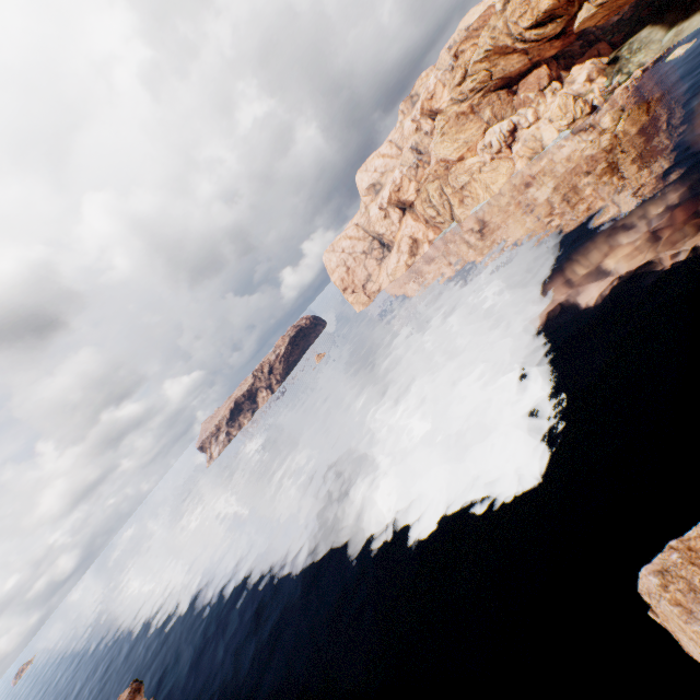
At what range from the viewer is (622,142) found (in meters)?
62.3

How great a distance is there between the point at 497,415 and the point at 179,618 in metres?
77.7

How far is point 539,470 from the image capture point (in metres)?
30.7

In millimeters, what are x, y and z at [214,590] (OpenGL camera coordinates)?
(-26268, -46687, -68062)

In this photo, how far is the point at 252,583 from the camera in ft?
191

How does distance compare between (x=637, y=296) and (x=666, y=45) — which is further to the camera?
(x=666, y=45)

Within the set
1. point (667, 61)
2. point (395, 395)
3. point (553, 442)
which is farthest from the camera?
point (667, 61)

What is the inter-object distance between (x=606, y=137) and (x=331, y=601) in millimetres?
91574

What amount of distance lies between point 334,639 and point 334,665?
2.35m

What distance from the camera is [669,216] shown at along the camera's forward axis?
39969mm

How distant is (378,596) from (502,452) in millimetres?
19112

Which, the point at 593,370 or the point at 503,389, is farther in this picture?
the point at 503,389

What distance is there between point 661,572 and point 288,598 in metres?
43.5

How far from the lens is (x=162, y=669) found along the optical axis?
62.2 m

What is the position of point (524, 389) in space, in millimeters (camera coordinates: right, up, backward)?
(19517, -4466, -39156)

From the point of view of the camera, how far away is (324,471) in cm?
6594

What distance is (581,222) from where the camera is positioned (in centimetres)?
5453

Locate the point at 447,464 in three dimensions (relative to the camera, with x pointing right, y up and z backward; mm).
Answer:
(11345, -13246, -40562)

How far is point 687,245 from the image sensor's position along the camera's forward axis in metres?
35.0

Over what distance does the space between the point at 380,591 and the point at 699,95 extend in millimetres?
82044

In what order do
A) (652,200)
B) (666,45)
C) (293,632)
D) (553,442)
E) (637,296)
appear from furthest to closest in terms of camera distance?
(666,45) → (652,200) → (293,632) → (637,296) → (553,442)

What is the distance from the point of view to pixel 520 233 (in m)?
70.7

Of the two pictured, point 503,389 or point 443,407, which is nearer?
point 503,389
